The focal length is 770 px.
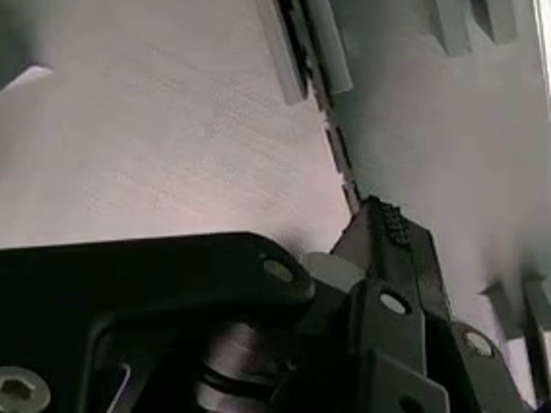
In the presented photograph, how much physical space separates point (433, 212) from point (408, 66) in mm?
40

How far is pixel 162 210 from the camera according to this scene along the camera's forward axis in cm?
20.9

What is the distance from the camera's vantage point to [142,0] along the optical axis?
0.612 ft

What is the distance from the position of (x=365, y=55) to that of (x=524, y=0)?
0.127 feet

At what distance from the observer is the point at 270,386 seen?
0.369 feet

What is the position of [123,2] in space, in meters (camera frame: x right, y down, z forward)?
(-0.035, -0.046, 0.187)

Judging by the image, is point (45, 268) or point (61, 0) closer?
point (45, 268)

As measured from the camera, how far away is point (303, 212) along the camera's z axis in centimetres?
20.8

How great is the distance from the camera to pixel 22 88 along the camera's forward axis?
0.645ft

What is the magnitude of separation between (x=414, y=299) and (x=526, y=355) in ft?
0.27

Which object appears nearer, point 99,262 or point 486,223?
point 99,262

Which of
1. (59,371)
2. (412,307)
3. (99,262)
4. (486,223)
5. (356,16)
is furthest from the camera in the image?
(486,223)

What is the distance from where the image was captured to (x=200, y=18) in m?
0.19

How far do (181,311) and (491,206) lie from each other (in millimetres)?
125

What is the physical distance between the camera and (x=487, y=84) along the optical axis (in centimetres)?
19.1

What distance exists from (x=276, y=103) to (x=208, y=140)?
0.02 m

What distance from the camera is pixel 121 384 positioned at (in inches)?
3.97

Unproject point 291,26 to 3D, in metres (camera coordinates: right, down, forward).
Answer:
(0.004, -0.037, 0.165)

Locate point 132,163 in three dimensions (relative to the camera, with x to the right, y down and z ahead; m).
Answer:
(-0.036, -0.010, 0.204)

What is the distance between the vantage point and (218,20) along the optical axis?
188 millimetres

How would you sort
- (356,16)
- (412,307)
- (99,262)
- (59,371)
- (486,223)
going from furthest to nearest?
(486,223)
(356,16)
(412,307)
(99,262)
(59,371)

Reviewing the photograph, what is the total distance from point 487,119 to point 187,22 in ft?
0.25

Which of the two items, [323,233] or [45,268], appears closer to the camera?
[45,268]
